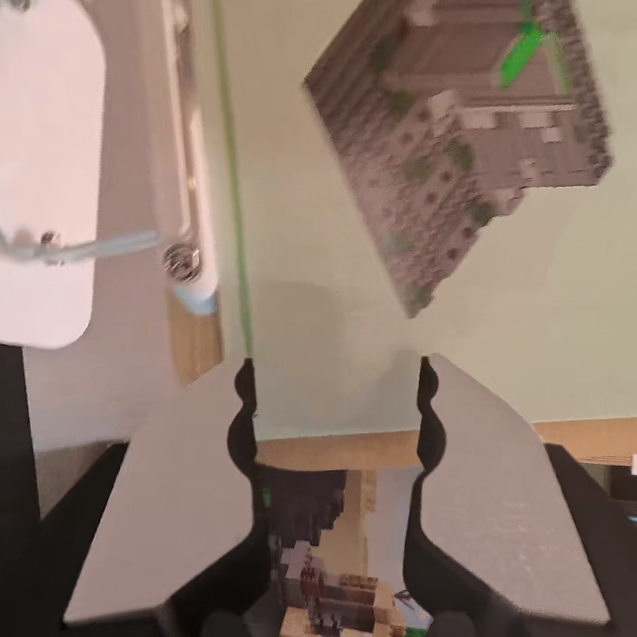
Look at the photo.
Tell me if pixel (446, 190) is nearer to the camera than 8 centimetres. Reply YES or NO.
NO
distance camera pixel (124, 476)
8.2 centimetres
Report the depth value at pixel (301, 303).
15.2 centimetres
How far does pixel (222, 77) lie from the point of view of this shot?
15.2 centimetres
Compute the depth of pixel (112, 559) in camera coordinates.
6.5 centimetres
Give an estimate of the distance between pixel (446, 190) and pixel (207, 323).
9.4 centimetres
